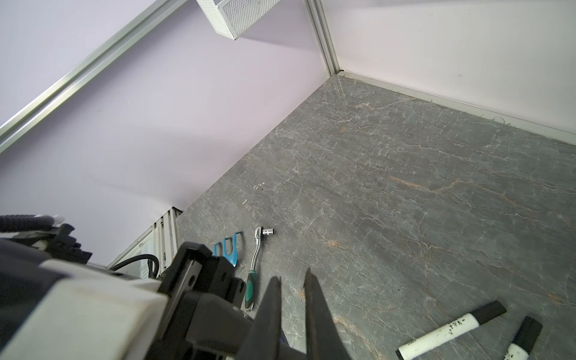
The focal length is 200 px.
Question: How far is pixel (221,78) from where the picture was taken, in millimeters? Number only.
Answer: 571

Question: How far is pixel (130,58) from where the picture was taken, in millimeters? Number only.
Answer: 463

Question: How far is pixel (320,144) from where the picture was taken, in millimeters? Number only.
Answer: 539

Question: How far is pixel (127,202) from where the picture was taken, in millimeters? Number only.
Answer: 607

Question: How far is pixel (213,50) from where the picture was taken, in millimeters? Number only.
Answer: 532

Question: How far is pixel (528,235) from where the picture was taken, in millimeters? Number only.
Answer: 269

